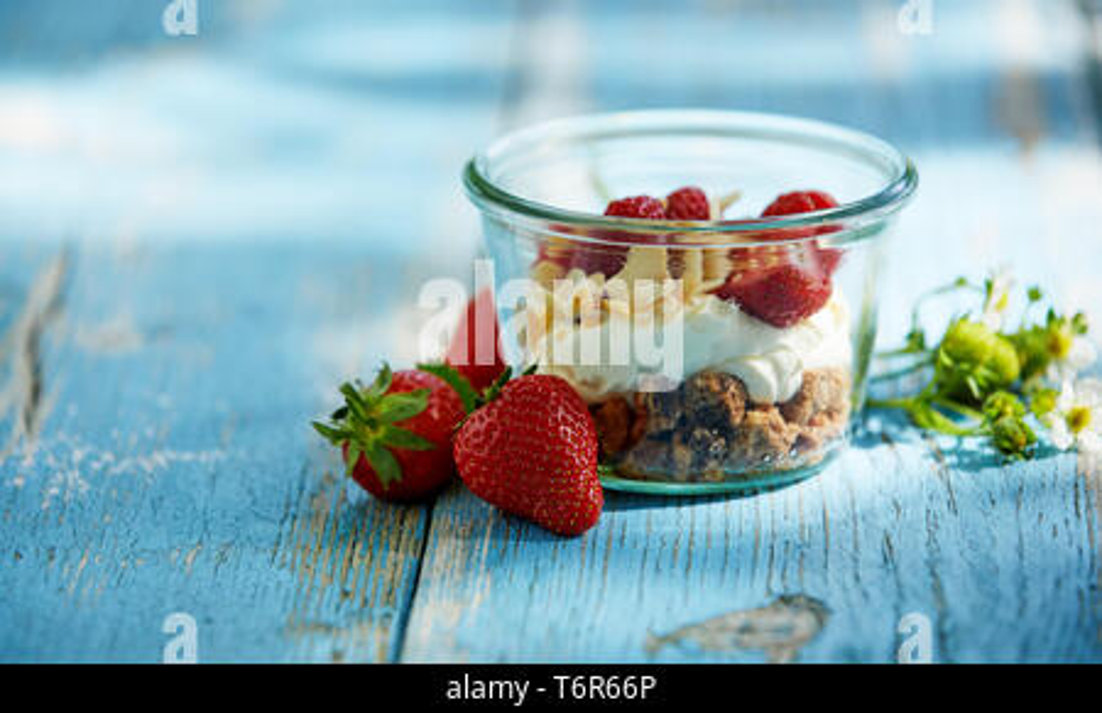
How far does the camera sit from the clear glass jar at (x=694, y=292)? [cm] Close to 47.7 centimetres.
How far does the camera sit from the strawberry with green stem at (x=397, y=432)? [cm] Close to 47.6 centimetres.
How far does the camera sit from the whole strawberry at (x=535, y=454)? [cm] Close to 46.3 centimetres.
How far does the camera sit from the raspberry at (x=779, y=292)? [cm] Close to 47.5 centimetres.
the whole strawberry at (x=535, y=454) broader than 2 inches no
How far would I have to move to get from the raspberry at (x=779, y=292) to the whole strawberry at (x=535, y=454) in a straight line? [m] Straight line: 0.069 metres.
